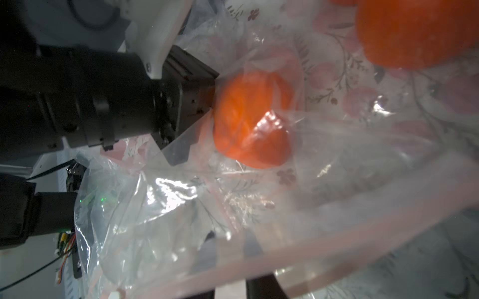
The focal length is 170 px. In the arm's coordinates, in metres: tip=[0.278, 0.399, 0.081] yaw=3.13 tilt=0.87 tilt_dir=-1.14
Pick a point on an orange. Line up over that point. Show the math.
Orange: pixel (411, 33)
Going straight down, the gripper lands at: (266, 227)
Offset right in the picture ≈ 0.110 m
Offset up in the picture ≈ 0.114 m
Picture right, in the arm's axes = (cos(yaw), sin(yaw)) = (cos(3.13), sin(3.13)) = (-1.000, 0.012)
Picture up, in the arm's axes = (-sin(yaw), cos(yaw)) = (-0.012, -1.000)
Move = offset right · picture right + offset up · picture up = 0.110 · (-1.000, 0.012) + 0.114 · (-0.012, -1.000) = (-0.111, -0.113) m
Goal = tip + move = (0.278, 0.399) + (-0.111, -0.113) = (0.167, 0.286) m
Distance to move = √((-0.111)² + (-0.113)²) = 0.158 m
Already lined up (within 0.02 m)? 0.158 ≥ 0.02, so no
